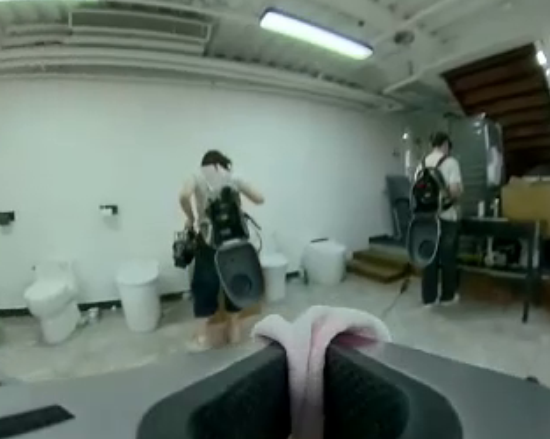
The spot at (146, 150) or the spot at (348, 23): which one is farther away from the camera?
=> The spot at (146, 150)
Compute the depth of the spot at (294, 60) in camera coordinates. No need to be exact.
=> Approximately 10 ft
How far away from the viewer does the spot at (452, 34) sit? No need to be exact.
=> Approximately 7 ft
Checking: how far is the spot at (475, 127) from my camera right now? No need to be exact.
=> Approximately 8 ft
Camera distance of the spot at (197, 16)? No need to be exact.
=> Approximately 7 ft
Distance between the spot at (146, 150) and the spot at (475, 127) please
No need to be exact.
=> Approximately 12 ft
